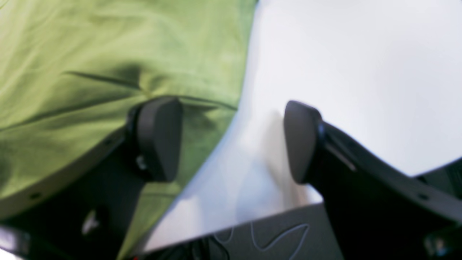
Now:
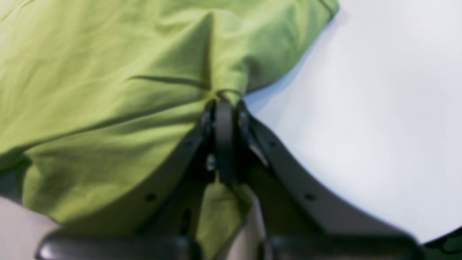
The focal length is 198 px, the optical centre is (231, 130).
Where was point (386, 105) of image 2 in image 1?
[307, 85]
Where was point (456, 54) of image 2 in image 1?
[366, 37]
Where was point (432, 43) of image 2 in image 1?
[347, 28]
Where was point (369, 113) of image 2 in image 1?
[292, 92]
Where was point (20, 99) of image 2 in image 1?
out of view
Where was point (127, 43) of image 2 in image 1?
[65, 36]
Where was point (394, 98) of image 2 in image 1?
[314, 78]
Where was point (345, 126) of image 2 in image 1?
[272, 105]
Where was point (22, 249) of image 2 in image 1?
out of view
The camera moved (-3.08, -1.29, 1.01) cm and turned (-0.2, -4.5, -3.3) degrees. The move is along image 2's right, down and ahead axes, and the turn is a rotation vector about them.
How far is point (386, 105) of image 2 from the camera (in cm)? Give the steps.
Match in image 1: (307, 85)
Lens distortion: small
Without the rotation = (307, 85) rotated by (0.2, 4.5, 3.3) degrees = (328, 88)
Parallax in x = 328 - 386 = -58 px
Pixels from centre = 328 - 231 = 97 px
Depth = (focal length × move right - pixels from centre × move ahead) / parallax = (198 × (-3.08) - 97 × 1.01) / (-58) = (-609.84 - 97.97) / (-58) = -707.81 / (-58) = 12.2 cm
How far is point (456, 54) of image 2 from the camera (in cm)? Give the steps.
Match in image 1: (366, 37)
Lens distortion: too large to triangulate
Estimated depth ≈ 12.1 cm
